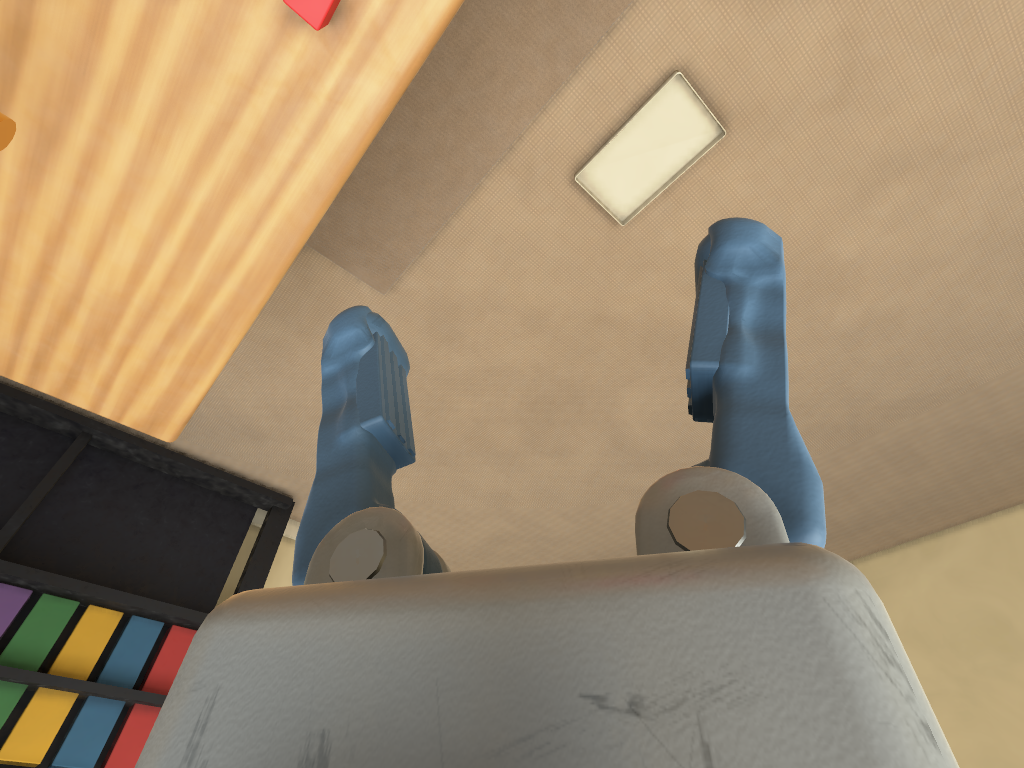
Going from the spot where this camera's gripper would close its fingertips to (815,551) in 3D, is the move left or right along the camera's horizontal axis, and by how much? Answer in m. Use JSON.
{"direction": "right", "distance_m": 0.021}

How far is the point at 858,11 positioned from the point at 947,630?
2.974 metres

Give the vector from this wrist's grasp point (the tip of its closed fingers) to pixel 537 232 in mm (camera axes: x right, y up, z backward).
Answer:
(75, 459, -1442)

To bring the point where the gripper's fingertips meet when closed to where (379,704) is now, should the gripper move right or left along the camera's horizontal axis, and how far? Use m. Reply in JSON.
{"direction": "left", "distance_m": 0.018}

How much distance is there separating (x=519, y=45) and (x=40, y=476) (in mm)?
2477

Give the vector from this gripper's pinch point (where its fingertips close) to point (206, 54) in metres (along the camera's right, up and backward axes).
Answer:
(-0.359, 0.360, -0.449)

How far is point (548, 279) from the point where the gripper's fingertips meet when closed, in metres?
1.601

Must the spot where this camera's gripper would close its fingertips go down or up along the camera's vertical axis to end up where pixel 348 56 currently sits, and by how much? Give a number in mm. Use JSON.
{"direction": "up", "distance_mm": 358}

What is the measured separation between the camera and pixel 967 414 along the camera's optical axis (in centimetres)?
213.1

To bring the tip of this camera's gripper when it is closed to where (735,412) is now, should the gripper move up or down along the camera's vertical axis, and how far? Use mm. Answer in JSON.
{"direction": "down", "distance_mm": 25}

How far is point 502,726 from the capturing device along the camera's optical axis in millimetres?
41

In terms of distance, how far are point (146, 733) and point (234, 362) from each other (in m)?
1.391

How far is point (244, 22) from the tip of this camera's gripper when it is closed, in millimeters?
648

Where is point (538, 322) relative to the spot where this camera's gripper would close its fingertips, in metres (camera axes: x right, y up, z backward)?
(0.091, 0.205, -1.688)

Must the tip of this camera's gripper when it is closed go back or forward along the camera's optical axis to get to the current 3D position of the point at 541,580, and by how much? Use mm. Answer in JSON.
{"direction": "back", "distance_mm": 72}

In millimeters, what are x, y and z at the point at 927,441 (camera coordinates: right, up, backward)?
(1899, -263, -2259)

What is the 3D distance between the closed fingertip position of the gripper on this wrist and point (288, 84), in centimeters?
64.0

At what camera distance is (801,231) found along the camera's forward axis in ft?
5.093

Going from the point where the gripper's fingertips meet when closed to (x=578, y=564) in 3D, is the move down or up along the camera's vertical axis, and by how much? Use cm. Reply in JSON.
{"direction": "down", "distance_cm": 3.9}

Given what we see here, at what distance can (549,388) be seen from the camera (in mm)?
2045
